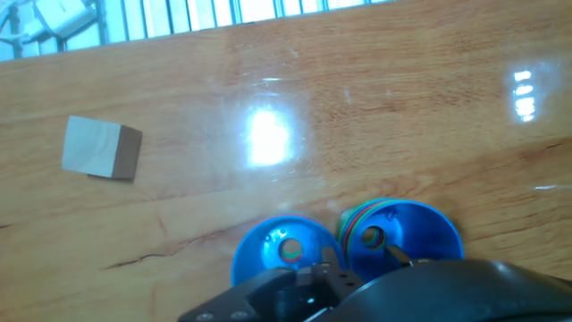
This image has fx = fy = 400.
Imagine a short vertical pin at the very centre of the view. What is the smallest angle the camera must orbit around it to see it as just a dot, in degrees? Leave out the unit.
3

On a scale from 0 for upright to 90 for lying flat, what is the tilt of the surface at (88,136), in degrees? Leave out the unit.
89

